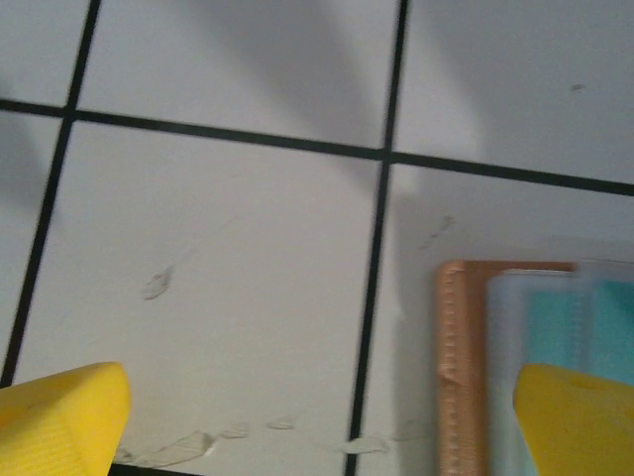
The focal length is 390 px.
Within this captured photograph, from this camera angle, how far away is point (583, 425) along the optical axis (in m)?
0.072

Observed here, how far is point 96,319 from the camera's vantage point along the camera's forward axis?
0.371 ft

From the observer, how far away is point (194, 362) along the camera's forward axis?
0.112 meters

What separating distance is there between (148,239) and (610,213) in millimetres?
141

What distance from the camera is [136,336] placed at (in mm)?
113

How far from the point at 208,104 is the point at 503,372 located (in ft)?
0.392

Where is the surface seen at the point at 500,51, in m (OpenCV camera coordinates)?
(0.060, -0.061, 0.126)

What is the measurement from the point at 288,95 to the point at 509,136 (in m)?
0.071

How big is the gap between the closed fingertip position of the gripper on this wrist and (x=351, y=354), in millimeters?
21

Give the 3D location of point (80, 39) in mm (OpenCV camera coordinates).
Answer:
(-75, -65, 125)

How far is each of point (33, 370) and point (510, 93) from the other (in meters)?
0.167

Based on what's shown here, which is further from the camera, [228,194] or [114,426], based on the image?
[228,194]

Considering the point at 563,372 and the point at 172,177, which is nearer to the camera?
the point at 563,372

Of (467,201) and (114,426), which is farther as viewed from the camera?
(467,201)

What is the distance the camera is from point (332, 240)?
4.61 inches

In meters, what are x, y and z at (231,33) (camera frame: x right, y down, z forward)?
(-0.027, -0.067, 0.126)

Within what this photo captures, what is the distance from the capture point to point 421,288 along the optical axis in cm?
11.6

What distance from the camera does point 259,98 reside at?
0.403 feet

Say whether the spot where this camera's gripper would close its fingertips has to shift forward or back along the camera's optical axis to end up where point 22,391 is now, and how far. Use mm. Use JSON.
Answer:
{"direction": "back", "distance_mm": 18}

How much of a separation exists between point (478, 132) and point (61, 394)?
0.128 meters

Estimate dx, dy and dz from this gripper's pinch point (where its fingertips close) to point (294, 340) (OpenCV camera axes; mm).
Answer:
(-7, -5, 19)

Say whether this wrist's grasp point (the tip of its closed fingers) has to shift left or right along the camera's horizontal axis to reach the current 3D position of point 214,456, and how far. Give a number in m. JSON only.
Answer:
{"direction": "left", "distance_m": 0.030}

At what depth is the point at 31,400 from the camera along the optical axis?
7.2 cm

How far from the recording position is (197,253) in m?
0.116

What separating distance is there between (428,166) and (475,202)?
18mm
